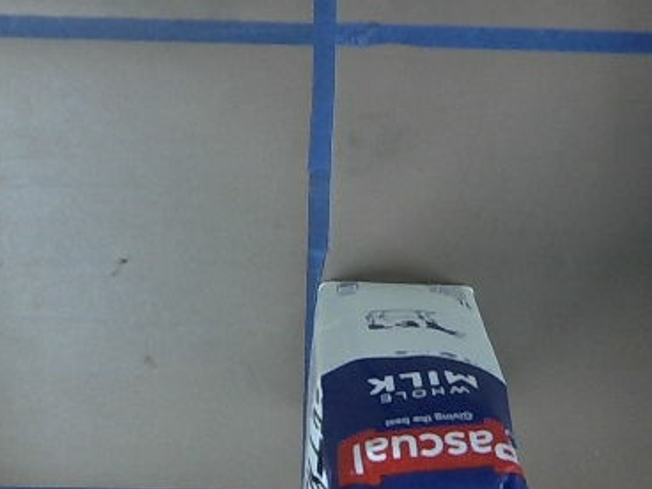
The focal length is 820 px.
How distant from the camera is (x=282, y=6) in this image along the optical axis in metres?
0.363

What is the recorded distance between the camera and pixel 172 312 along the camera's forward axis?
408mm

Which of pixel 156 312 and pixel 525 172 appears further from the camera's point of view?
pixel 156 312

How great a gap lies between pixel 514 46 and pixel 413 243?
102 millimetres

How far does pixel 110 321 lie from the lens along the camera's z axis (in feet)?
1.344

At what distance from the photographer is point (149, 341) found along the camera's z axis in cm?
41.2

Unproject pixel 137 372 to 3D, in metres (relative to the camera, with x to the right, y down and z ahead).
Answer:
(-0.094, 0.064, 0.418)

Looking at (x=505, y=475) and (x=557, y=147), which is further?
(x=557, y=147)

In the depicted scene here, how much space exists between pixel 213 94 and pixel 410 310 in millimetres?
133

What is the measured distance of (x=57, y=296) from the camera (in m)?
0.406

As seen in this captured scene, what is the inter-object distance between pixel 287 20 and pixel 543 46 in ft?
0.377

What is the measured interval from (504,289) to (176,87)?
18.2 cm

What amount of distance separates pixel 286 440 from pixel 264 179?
0.137 meters

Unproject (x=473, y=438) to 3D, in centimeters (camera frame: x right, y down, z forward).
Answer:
(4.3, 5.6, 23.9)

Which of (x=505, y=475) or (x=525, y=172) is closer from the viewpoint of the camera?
(x=505, y=475)

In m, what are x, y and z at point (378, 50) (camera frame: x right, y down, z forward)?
(0.024, -0.087, 0.368)

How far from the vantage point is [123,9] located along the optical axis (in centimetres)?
36.6

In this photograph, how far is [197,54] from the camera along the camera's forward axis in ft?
1.216

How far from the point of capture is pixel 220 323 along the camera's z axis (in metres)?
0.409

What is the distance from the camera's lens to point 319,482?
29.9 centimetres

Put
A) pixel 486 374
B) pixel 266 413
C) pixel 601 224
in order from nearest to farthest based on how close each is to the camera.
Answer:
pixel 486 374 → pixel 601 224 → pixel 266 413

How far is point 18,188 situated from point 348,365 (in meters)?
0.192

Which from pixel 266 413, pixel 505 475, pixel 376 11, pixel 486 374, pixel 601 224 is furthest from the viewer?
pixel 266 413
